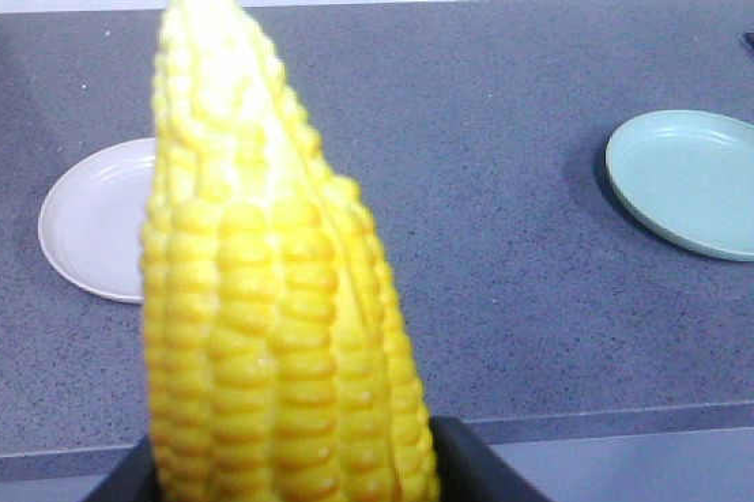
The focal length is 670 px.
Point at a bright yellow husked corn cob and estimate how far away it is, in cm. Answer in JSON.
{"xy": [293, 442], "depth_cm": 9.0}
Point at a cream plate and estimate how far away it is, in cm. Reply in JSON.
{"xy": [93, 211], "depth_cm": 60.8}
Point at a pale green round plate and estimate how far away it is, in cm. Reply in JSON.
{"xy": [679, 166], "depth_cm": 65.5}
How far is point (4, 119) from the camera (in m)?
0.705
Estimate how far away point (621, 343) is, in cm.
53.4
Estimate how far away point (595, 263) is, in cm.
58.5
